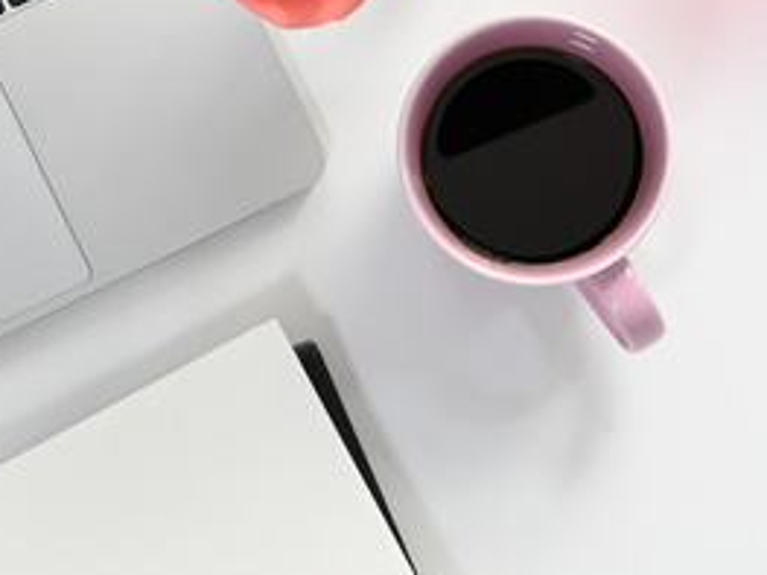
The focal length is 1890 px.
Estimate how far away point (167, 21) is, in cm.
61.9
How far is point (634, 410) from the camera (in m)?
0.653
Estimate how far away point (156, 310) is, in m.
0.649
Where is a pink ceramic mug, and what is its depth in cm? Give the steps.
Position in the image: (540, 161)
Edges: (462, 36), (654, 342)
Size in the image = √((654 − 462)² + (342 − 36)²) = 361 px
Physical size ≈ 11.4 cm
Depth = focal length × physical size ÷ size in the image = 1890 × 11.4 ÷ 361 = 59.7 cm
